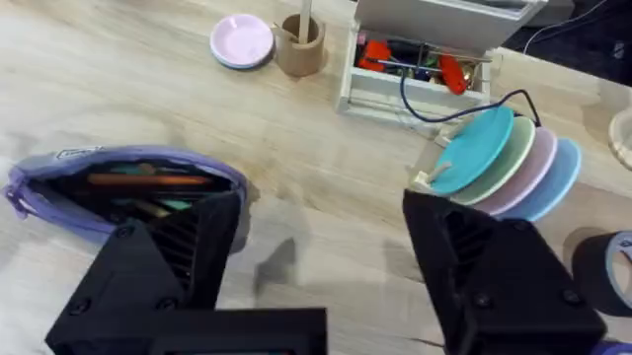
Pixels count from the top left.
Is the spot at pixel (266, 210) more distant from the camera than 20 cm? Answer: Yes
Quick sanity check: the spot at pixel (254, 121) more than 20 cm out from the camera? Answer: Yes
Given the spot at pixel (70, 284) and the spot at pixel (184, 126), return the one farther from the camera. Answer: The spot at pixel (184, 126)
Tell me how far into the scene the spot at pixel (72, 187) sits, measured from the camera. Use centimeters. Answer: 33.9 cm
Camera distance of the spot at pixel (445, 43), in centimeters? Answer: 46.0 cm
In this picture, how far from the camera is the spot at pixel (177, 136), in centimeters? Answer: 43.1 cm
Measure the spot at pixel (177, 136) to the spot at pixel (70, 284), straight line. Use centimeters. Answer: 18.9 cm
